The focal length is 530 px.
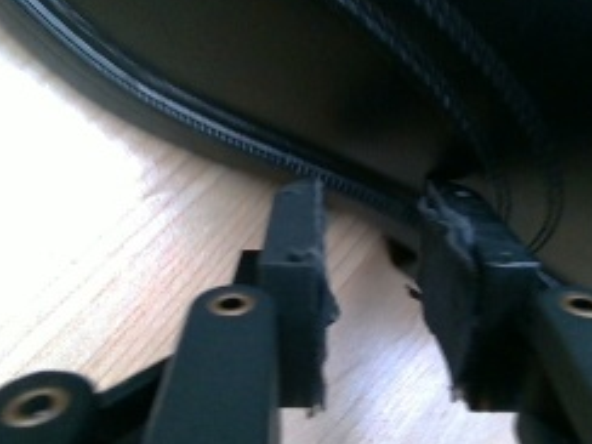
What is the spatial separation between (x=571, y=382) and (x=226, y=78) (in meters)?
0.074

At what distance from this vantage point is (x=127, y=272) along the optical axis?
11.6cm

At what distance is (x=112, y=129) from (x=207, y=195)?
0.026m

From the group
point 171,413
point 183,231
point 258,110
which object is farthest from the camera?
point 183,231

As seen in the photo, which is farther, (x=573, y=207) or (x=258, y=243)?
(x=258, y=243)

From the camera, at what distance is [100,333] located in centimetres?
11.1

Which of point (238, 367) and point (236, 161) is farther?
point (236, 161)

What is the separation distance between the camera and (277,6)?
0.311 ft

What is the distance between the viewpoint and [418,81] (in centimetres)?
8.2

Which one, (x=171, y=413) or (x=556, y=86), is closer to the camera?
(x=171, y=413)

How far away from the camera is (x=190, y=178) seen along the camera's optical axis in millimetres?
126

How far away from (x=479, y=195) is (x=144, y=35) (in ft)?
0.221

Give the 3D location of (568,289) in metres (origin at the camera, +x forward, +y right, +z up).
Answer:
(0.072, 0.038, -0.010)

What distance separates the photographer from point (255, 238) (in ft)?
0.421

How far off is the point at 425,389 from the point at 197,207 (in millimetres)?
76

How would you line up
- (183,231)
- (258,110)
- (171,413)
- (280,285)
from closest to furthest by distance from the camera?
(171,413), (280,285), (258,110), (183,231)

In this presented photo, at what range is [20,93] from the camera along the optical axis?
0.378ft

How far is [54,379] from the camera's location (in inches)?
2.48

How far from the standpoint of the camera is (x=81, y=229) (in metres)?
0.114

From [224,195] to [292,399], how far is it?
60 millimetres

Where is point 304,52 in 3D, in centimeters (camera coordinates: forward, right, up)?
(10.1, 0.2, 3.3)

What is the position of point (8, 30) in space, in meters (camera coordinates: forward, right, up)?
(0.117, -0.063, 0.042)

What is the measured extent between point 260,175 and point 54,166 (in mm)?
46
